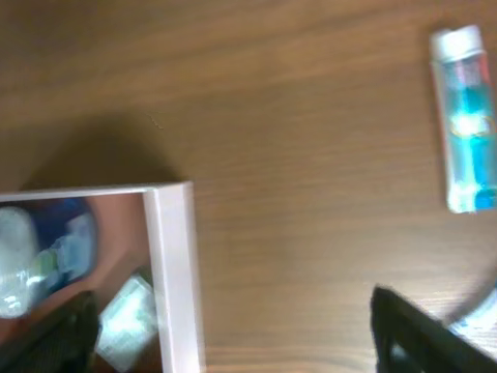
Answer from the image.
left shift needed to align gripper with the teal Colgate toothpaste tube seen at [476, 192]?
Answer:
no
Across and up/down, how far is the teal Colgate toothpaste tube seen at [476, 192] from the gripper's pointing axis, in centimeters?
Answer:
Move 20.6 centimeters right and 4.8 centimeters down.
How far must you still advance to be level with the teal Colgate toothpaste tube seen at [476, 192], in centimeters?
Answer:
17.8 centimeters along the approach axis.
